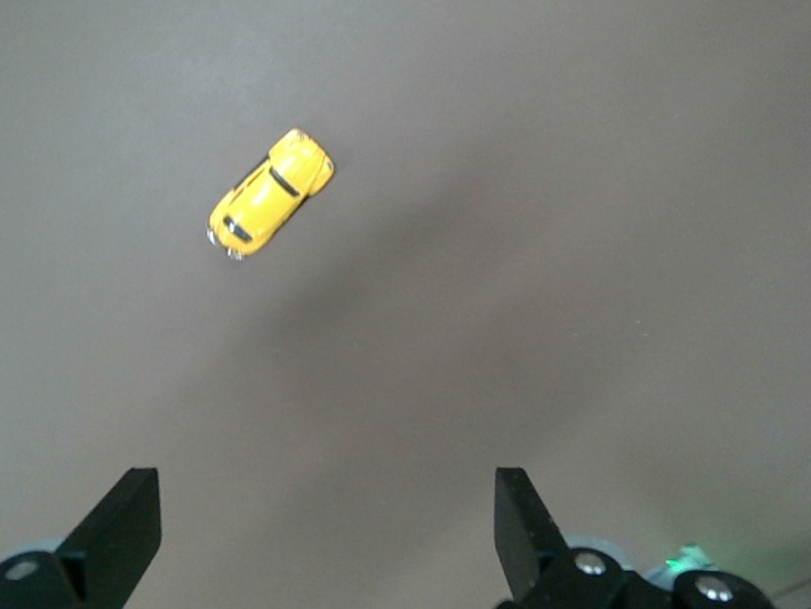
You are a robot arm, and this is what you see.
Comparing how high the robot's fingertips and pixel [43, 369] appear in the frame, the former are lower.
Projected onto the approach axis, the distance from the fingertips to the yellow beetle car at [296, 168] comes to 10.8 in.
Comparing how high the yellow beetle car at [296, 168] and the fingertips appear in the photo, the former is higher.
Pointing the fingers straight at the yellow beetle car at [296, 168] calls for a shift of 1.6 in left and 4.3 in up.
